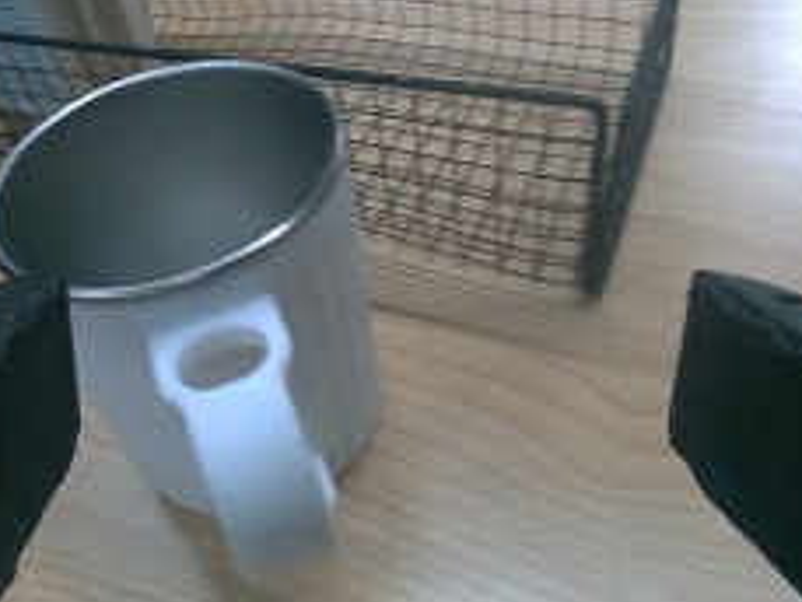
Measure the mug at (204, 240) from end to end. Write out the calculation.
True span ≈ 12.4 cm
Opposite edges: (100, 89), (354, 458)
Span in pixels = sqrt((354 - 100)^2 + (458 - 89)^2) = 448 px
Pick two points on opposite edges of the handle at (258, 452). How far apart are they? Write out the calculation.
True span ≈ 5.0 cm
Opposite edges: (209, 319), (299, 562)
Span in pixels = sqrt((299 - 209)^2 + (562 - 319)^2) = 259 px
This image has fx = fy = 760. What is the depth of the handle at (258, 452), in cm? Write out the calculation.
Distance = focal length * true span / span in pixels = 760 * 5.0 / 259 = 14.7 cm
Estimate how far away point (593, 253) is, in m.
0.243
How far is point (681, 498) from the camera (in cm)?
20.5
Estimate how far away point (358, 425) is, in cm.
21.5
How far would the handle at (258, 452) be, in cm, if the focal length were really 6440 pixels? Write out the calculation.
Distance = focal length * true span / span in pixels = 6440 * 5.0 / 259 = 124.3 cm
